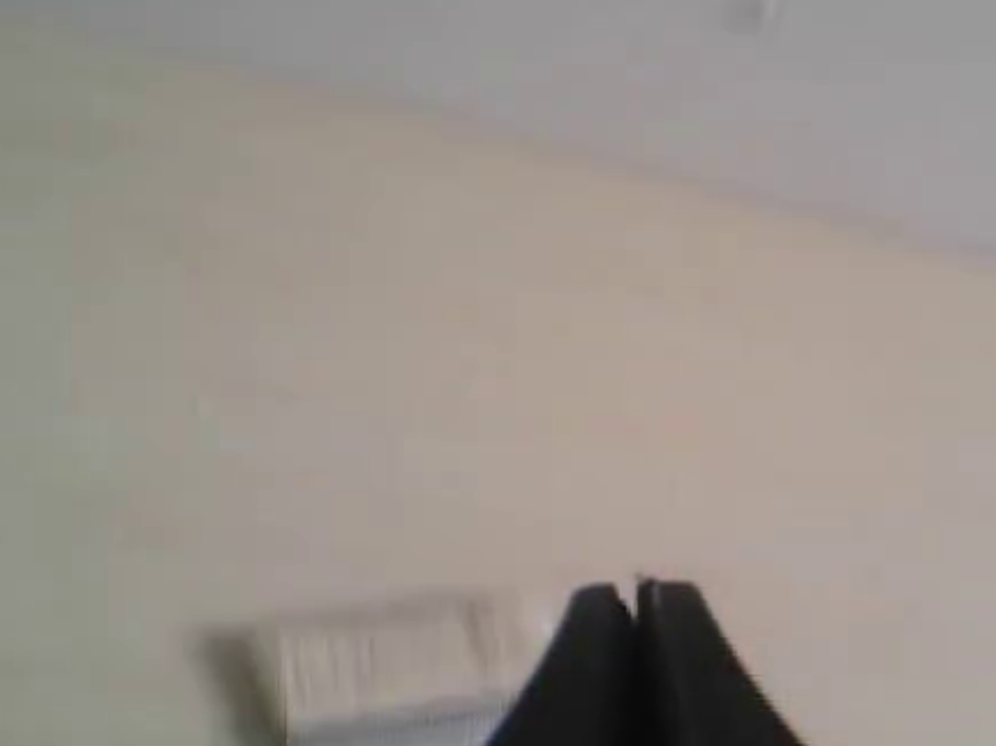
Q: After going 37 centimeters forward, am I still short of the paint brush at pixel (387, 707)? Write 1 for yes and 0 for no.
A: 0
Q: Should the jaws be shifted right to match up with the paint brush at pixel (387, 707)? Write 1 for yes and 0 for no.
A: 0
